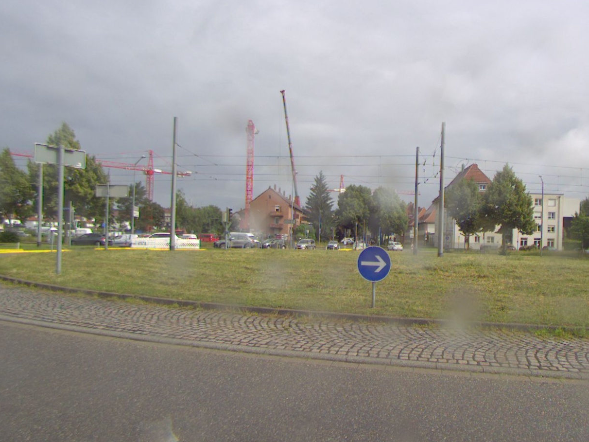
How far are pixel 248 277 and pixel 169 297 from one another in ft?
9.37

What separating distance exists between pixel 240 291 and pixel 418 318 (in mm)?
3349

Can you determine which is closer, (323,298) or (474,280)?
(323,298)

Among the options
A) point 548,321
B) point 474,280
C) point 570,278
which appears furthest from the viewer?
point 570,278

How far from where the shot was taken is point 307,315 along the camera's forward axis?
7.39m

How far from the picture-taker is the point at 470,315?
23.1ft

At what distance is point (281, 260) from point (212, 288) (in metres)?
6.97

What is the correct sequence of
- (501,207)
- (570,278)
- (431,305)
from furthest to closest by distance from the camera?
1. (501,207)
2. (570,278)
3. (431,305)

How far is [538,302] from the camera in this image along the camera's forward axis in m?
7.76

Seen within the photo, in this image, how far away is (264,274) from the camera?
38.7 ft

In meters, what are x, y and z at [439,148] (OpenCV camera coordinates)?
(9.52, -4.59, 30.71)

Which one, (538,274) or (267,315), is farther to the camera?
(538,274)

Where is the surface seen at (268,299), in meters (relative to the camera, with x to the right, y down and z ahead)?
(-0.43, 1.28, 8.18)

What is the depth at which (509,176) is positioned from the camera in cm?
6413

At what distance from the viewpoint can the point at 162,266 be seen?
564 inches

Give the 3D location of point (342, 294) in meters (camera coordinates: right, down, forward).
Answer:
(0.87, 1.27, 8.46)

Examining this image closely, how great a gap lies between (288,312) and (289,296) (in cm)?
94

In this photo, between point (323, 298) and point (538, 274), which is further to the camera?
point (538, 274)

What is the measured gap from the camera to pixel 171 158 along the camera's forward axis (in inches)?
1293

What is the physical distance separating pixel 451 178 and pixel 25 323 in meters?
74.6

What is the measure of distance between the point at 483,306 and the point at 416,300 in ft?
3.70

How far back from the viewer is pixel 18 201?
235ft

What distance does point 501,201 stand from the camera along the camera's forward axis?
61.2 meters
